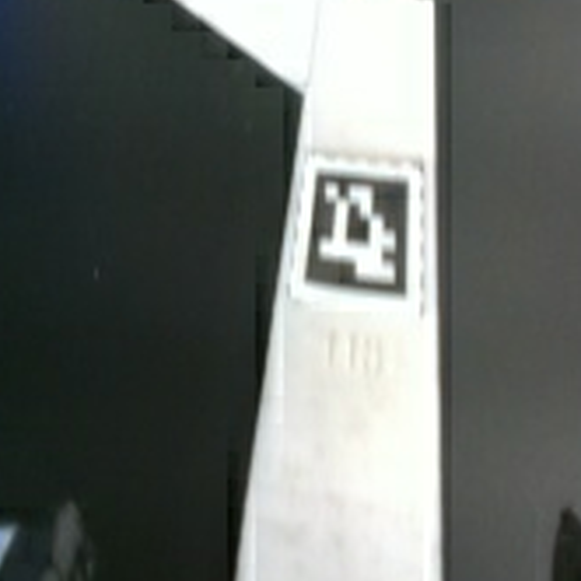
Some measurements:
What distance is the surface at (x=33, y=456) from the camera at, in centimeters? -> Around 13.0 centimeters.
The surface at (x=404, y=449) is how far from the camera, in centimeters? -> Around 8.8 centimeters.
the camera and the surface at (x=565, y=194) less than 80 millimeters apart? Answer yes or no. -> No.
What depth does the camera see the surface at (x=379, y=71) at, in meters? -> Around 0.129 meters.
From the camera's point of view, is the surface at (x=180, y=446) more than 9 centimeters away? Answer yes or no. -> Yes.
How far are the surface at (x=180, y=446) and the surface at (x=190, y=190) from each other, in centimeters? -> Around 5.1 centimeters.
